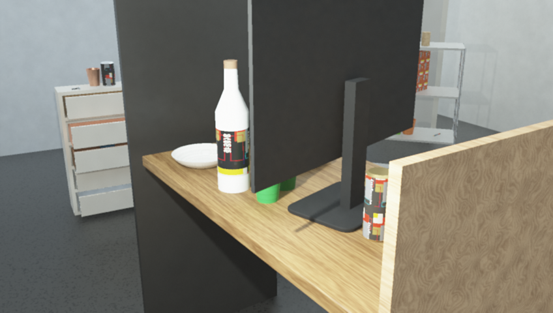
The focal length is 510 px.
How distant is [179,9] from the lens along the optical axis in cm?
146.7

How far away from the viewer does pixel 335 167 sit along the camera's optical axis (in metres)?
1.350

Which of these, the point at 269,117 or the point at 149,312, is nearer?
the point at 269,117

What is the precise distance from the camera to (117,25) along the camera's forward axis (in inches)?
54.62

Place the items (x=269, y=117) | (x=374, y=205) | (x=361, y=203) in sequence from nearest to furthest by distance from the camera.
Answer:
(x=269, y=117) < (x=374, y=205) < (x=361, y=203)

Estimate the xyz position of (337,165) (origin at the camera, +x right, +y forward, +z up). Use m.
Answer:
(0.164, 1.360, -0.025)

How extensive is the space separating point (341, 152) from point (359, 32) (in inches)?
9.51

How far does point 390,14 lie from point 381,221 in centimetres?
44.6

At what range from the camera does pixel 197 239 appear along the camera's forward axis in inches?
67.46

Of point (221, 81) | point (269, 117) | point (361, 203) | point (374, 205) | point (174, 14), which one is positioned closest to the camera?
point (269, 117)

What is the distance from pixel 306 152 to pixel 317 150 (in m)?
0.033

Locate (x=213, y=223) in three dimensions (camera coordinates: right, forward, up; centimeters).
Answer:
(-21.5, 173.2, -23.1)

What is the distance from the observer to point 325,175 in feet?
4.231

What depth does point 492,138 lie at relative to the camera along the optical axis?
2.304 ft

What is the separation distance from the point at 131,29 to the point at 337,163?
0.679 metres

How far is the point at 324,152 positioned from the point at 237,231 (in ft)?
0.776

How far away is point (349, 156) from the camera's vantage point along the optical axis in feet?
3.395

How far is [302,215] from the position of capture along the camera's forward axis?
3.440 ft

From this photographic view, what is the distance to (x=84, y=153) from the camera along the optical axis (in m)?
2.497

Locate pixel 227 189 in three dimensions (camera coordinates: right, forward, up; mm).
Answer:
(-113, 1182, -77)

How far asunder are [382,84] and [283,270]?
47.7 centimetres

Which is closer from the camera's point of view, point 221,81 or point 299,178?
point 299,178
